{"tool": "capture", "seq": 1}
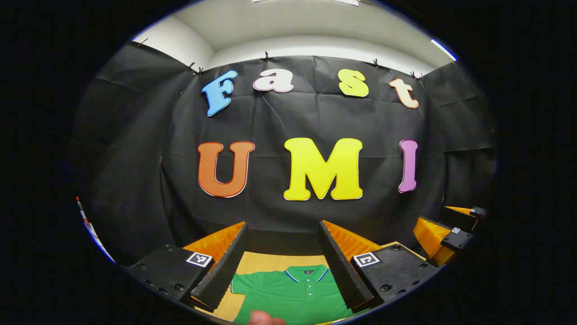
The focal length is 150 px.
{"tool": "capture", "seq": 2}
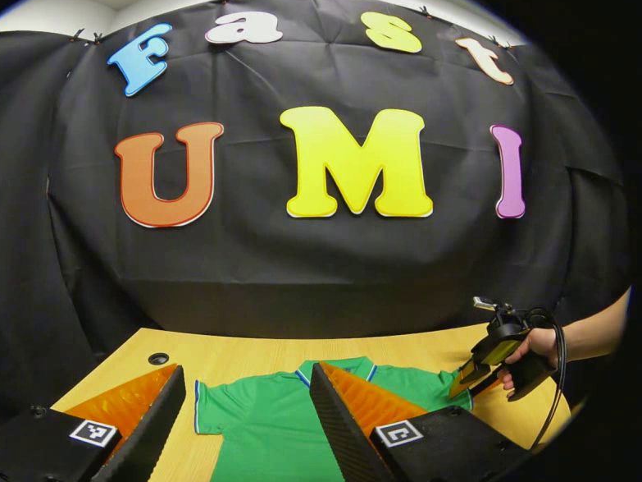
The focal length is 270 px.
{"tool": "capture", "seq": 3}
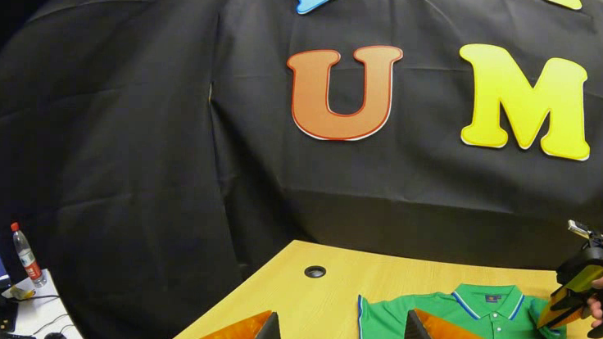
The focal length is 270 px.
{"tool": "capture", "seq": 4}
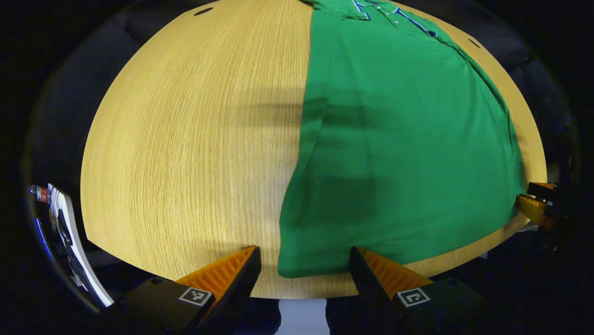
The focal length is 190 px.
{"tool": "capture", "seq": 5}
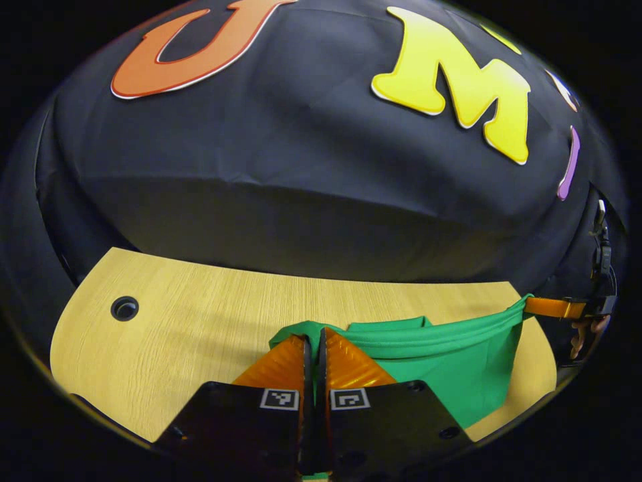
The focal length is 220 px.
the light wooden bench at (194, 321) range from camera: 9.4 inches
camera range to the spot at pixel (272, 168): 9.7 inches
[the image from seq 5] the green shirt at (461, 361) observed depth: 8.8 inches
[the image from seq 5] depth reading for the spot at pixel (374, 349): 8.9 inches
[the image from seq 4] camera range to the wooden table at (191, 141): 5.7 inches
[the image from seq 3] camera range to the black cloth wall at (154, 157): 24.3 inches
